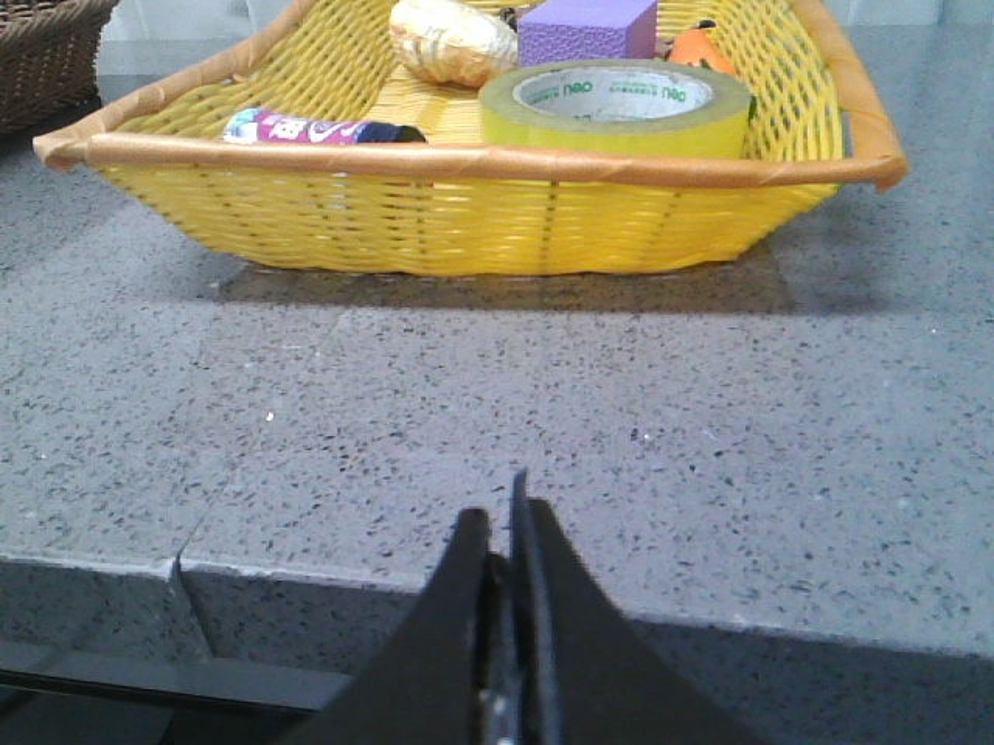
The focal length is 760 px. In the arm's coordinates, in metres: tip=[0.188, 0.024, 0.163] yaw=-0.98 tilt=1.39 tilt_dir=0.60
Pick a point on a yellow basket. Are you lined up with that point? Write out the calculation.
Yellow basket: at (451, 205)
Spot straight below the gripper: below the picture
Error right in the picture ~ -0.017 m
Error up in the picture ~ 0.172 m
Picture right, in the arm's axes = (cos(yaw), sin(yaw)) = (cos(-0.98), sin(-0.98)) = (0.557, -0.830)
Picture up, in the arm's axes = (-sin(yaw), cos(yaw)) = (0.830, 0.557)
Move = error right * picture right + error up * picture up = -0.017 * (0.557, -0.830) + 0.172 * (0.830, 0.557) = (0.133, 0.110) m
Target = tip + move = (0.188, 0.024) + (0.133, 0.110) = (0.321, 0.134) m
Distance to move = sqrt(0.133**2 + 0.110**2) = 0.173 m
Lined up (within 0.02 m)? 0.173 >= 0.02, so no
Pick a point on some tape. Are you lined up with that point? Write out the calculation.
Tape: at (587, 93)
Spot straight below the gripper: below the picture
Error right in the picture ~ 0.043 m
Error up in the picture ~ 0.287 m
Picture right, in the arm's axes = (cos(yaw), sin(yaw)) = (cos(-0.98), sin(-0.98)) = (0.557, -0.830)
Picture up, in the arm's axes = (-sin(yaw), cos(yaw)) = (0.830, 0.557)
Move = error right * picture right + error up * picture up = 0.043 * (0.557, -0.830) + 0.287 * (0.830, 0.557) = (0.262, 0.124) m
Target = tip + move = (0.188, 0.024) + (0.262, 0.124) = (0.450, 0.148) m
Distance to move = sqrt(0.262**2 + 0.124**2) = 0.290 m
Lined up (within 0.02 m)? 0.290 >= 0.02, so no
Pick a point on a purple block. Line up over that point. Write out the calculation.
Purple block: at (564, 30)
Spot straight below the gripper: below the picture
Error right in the picture ~ 0.037 m
Error up in the picture ~ 0.344 m
Picture right, in the arm's axes = (cos(yaw), sin(yaw)) = (cos(-0.98), sin(-0.98)) = (0.557, -0.830)
Picture up, in the arm's axes = (-sin(yaw), cos(yaw)) = (0.830, 0.557)
Move = error right * picture right + error up * picture up = 0.037 * (0.557, -0.830) + 0.344 * (0.830, 0.557) = (0.306, 0.161) m
Target = tip + move = (0.188, 0.024) + (0.306, 0.161) = (0.494, 0.185) m
Distance to move = sqrt(0.306**2 + 0.161**2) = 0.346 m
Already lined up (within 0.02 m)? 0.346 >= 0.02, so no
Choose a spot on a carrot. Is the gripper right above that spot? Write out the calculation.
Carrot: at (695, 50)
Spot straight below the gripper: below the picture
Error right in the picture ~ 0.107 m
Error up in the picture ~ 0.353 m
Picture right, in the arm's axes = (cos(yaw), sin(yaw)) = (cos(-0.98), sin(-0.98)) = (0.557, -0.830)
Picture up, in the arm's axes = (-sin(yaw), cos(yaw)) = (0.830, 0.557)
Move = error right * picture right + error up * picture up = 0.107 * (0.557, -0.830) + 0.353 * (0.830, 0.557) = (0.353, 0.108) m
Target = tip + move = (0.188, 0.024) + (0.353, 0.108) = (0.541, 0.132) m
Distance to move = sqrt(0.353**2 + 0.108**2) = 0.369 m
Lined up (within 0.02 m)? 0.369 >= 0.02, so no
